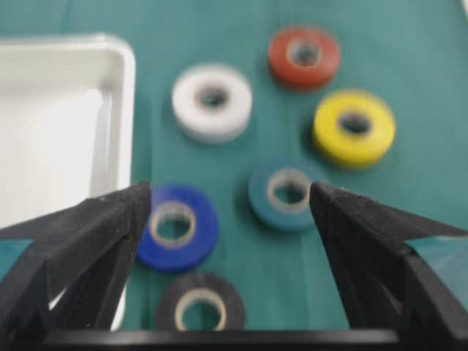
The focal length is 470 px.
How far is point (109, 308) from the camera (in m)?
0.128
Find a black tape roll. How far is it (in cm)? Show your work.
Position in the image: (194, 288)
Edges: (159, 301), (242, 301)
Size in pixels = 242 - 159 = 83 px
Real size: about 6.2 cm
Depth = focal length * real size / size in pixels = 470 * 6.2 / 83 = 35.1 cm
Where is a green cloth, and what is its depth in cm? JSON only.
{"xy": [405, 47], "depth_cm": 51.5}
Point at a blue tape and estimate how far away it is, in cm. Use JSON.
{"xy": [164, 259], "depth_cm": 36.5}
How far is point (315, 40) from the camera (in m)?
0.493
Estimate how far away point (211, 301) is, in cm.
35.6
